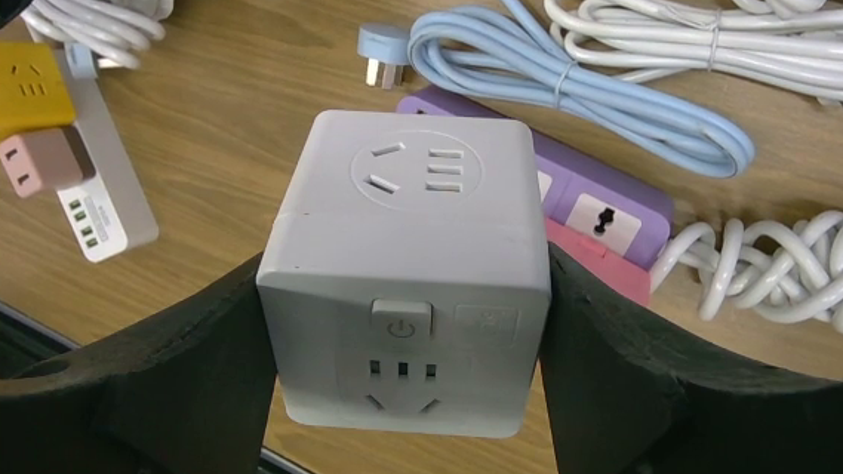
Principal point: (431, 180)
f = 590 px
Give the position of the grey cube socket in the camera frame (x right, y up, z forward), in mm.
(-4, -3, 131)
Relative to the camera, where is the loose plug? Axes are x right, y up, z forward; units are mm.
(-28, 68, 329)
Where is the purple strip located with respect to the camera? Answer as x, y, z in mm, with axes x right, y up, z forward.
(90, -17, 297)
